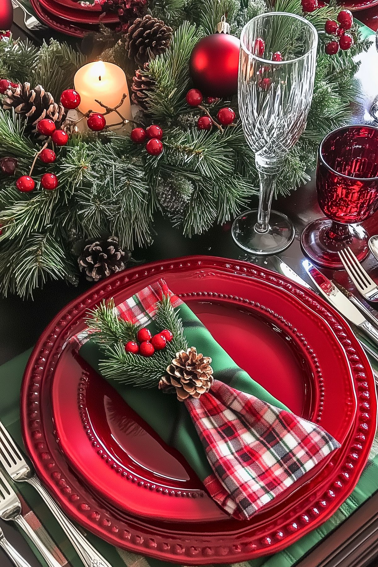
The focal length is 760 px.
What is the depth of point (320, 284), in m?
0.74
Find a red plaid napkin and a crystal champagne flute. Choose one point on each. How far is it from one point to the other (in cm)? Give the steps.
Red plaid napkin: pixel (241, 431), depth ≈ 61.8 cm
Crystal champagne flute: pixel (273, 116), depth ≈ 70.5 cm
Difference in the image plane ≈ 27.8 cm
Depth difference = 70.5 - 61.8 = 8.7 cm
Distance = sqrt(difference in the image plane^2 + depth difference^2) = sqrt(27.8^2 + 8.7^2) = 29.1 cm
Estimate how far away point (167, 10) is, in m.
0.86
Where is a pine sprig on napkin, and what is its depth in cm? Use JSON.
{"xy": [127, 331], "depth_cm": 66.0}
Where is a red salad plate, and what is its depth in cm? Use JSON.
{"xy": [264, 363], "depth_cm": 68.4}
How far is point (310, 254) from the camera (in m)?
0.79
